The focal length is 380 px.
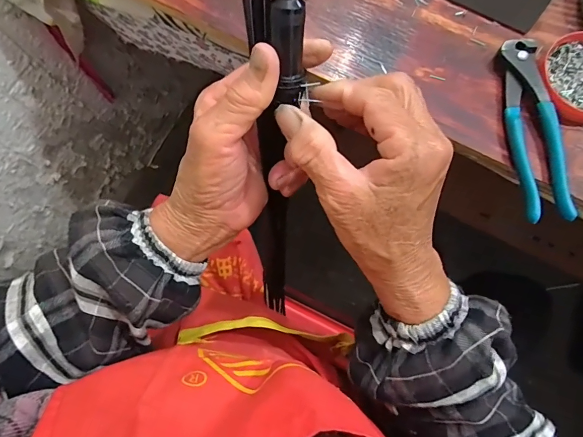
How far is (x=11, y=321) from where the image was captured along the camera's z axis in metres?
0.233

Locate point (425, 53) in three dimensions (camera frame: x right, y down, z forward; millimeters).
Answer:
(126, -156, 354)

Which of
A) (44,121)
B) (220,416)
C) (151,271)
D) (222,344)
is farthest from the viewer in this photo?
(44,121)

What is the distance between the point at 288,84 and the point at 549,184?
0.823ft

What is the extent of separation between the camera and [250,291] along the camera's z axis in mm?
433

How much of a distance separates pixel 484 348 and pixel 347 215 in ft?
0.344

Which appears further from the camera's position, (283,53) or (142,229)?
(142,229)

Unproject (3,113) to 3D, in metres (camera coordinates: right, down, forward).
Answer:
(-0.494, -0.181, 0.662)

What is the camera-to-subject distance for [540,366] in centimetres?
116.0

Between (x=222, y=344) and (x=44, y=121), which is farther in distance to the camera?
(x=44, y=121)

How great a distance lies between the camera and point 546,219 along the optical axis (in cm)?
114.7

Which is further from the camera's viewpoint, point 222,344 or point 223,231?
point 222,344

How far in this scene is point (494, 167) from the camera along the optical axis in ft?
1.116

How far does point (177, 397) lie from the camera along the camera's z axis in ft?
0.614

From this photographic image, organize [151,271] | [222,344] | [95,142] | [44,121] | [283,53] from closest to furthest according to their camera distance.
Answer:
[283,53] → [151,271] → [222,344] → [44,121] → [95,142]

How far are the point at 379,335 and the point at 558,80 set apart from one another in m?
0.290

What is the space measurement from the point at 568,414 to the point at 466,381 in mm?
1165

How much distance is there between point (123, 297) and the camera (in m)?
0.233

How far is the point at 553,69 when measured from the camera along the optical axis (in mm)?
340

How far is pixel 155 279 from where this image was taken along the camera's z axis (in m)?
0.243

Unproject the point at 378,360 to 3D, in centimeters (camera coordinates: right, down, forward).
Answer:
(5.7, 9.4, 24.7)

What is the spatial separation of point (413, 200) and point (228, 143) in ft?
0.350

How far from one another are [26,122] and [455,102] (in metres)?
0.741
